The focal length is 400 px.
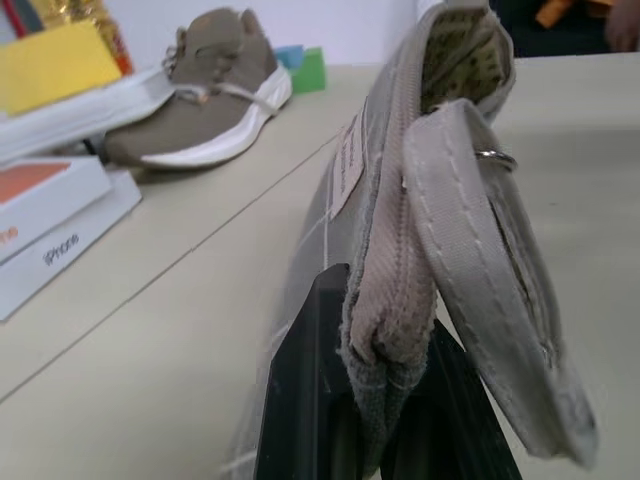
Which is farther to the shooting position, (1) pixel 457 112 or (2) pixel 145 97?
(2) pixel 145 97

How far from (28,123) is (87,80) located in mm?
65

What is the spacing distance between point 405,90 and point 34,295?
0.291 m

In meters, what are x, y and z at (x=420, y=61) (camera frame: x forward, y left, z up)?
(0.087, -0.022, 0.040)

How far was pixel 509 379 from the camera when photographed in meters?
0.056

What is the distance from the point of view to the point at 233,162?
40.1 centimetres

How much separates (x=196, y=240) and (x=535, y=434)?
0.259 m

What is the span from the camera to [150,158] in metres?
0.354

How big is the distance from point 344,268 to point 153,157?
32.4cm

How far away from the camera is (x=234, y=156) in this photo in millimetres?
407

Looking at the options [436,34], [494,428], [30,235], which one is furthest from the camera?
[30,235]

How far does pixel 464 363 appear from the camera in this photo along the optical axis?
65 mm

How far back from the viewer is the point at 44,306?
0.256m

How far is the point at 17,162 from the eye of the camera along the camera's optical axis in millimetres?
337

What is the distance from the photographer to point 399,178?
0.215 feet

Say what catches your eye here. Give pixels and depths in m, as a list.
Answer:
- fabric [390,200]: 0.064 m

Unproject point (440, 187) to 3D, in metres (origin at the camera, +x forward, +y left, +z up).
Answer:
(0.055, -0.017, 0.007)

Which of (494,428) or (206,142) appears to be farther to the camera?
(206,142)
